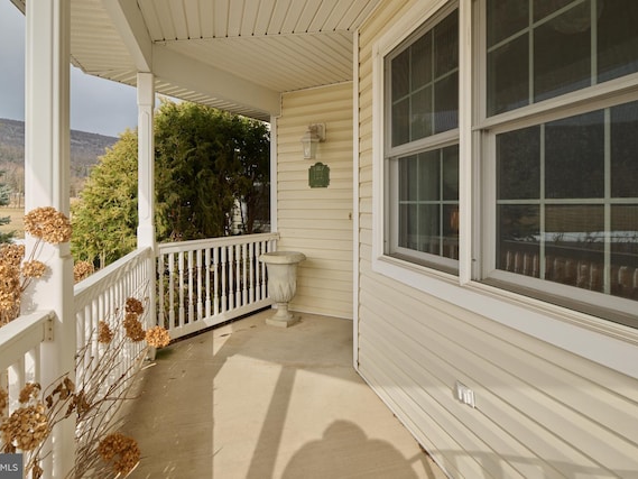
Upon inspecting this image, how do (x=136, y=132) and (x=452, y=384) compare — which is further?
(x=136, y=132)

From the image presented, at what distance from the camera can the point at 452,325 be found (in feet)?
6.76

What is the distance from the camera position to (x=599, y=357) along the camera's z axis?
1.24 meters

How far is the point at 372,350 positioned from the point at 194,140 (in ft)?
11.3

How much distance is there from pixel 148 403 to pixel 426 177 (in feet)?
8.07

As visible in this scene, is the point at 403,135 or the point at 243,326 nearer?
the point at 403,135

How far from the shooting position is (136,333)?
1.74 meters

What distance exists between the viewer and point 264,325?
474cm

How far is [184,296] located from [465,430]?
12.0ft

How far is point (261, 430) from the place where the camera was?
249 centimetres

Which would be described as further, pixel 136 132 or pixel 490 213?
pixel 136 132

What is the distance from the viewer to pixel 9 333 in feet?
3.80

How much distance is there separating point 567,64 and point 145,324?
3551 mm

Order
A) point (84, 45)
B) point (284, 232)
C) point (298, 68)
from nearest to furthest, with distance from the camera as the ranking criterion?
point (84, 45) → point (298, 68) → point (284, 232)

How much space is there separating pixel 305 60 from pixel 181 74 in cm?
129

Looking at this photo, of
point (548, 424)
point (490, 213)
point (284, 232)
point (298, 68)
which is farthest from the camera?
point (284, 232)

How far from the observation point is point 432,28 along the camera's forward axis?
2387 millimetres

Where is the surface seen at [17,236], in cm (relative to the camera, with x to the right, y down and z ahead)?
(-135, -1, 174)

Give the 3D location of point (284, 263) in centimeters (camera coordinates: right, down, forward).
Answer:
(-41, 28, 471)

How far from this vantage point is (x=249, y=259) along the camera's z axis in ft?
17.0

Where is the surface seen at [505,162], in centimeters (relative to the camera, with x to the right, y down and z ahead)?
(83, -34, 182)

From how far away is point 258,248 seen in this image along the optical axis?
524cm

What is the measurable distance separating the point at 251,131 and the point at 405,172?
135 inches
